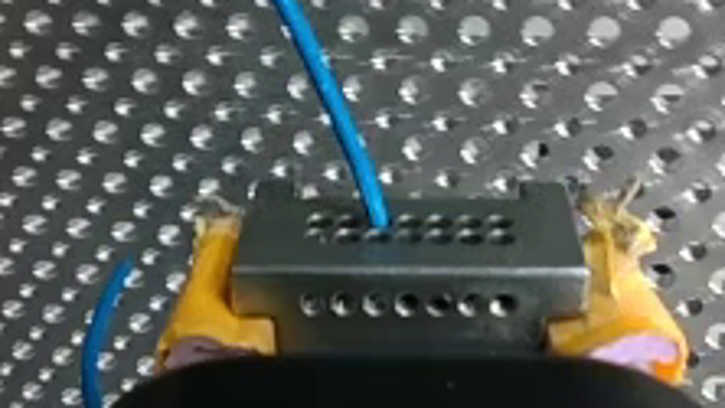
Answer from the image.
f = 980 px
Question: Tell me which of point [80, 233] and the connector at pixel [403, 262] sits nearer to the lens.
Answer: The connector at pixel [403, 262], it seems.

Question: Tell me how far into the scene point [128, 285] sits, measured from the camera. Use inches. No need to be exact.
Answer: 15 in, roughly.

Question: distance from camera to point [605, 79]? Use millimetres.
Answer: I'd estimate 296 mm.

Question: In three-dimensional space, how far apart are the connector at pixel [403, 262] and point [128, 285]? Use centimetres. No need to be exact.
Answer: Around 29 cm, point to point.

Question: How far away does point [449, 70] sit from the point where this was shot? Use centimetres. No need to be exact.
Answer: Estimated at 31 cm.

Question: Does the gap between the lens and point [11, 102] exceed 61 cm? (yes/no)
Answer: No

